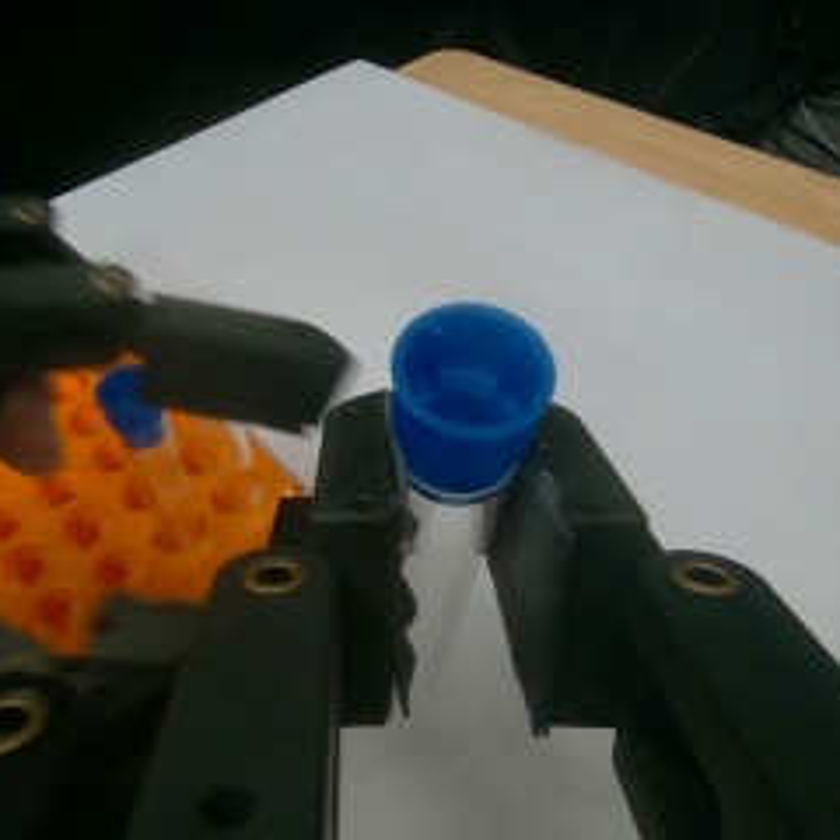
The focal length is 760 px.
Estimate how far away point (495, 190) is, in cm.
45.0
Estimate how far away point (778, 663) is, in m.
0.060
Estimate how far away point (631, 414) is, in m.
0.323
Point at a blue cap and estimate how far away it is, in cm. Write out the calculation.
Position in the image: (474, 400)
Opposite edges: (462, 505), (479, 307)
Apparent span = √((479 - 462)² + (505 - 307)²) = 199 px
True span ≈ 2.3 cm
Distance = focal length · true span / apparent span = 760 · 2.3 / 199 = 8.8 cm
